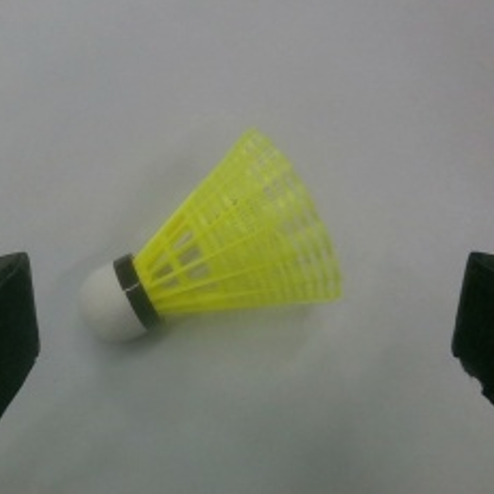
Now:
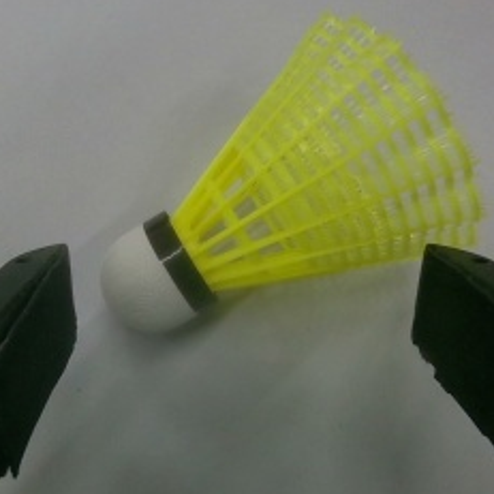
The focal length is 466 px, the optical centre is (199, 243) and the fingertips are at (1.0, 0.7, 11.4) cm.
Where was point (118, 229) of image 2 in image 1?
[94, 264]
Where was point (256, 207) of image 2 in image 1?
[195, 258]
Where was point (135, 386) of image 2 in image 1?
[97, 381]
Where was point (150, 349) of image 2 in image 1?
[112, 355]
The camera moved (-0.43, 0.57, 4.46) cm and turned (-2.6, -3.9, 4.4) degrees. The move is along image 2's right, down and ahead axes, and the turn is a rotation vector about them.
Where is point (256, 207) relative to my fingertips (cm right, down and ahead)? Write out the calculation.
Match in image 1: (195, 258)
Lens distortion: small
Corrected for the turn = (195, 258) rotated by (2.6, 3.9, -4.4) degrees = (227, 236)
Shift in x = 227 − 256 = -29 px
Pixels from centre = 227 − 199 = 28 px
Depth = (focal length × move right − pixels from centre × move ahead) / shift = (466 × (-0.43) − 28 × 4.46) / (-29) = (-200.38 − 124.88) / (-29) = -325.26 / (-29) = 11.2 cm
Right of the camera = (x − centre x) × depth / focal length = (256 − 199) × 11.2 / 466 = 1.4 cm
Down from the camera = (y − centre y) × depth / focal length = (207 − 243) × 11.2 / 466 = -0.9 cm
From the fingertips = (right, down, depth) − fingertips = (1.4, -0.9, 11.2) − (1.0, 0.7, 11.4) = (0.4, -1.6, -0.2) cm
Would the fingertips close on that exact spot? maybe
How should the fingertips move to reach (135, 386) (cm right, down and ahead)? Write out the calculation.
Match in image 1: (97, 381)
Lens distortion: small
Corrected for the turn = (97, 381) rotated by (2.6, 3.9, -4.4) degrees = (141, 363)
Shift in y = 363 − 386 = -23 px
Pixels from centre = 363 − 243 = 120 px
Depth = (focal length × move down − pixels from centre × move ahead) / shift = (466 × 0.57 − 120 × 4.46) / (-23) = (265.62 − 535.2) / (-23) = -269.58 / (-23) = 11.7 cm
Right of the camera = (x − centre x) × depth / focal length = (135 − 199) × 11.7 / 466 = -1.6 cm
Down from the camera = (y − centre y) × depth / focal length = (386 − 243) × 11.7 / 466 = 3.6 cm
From the fingertips = (right, down, depth) − fingertips = (-1.6, 3.6, 11.7) − (1.0, 0.7, 11.4) = (-2.6, 2.9, 0.3) cm
Would the fingertips close on that exact spot? no
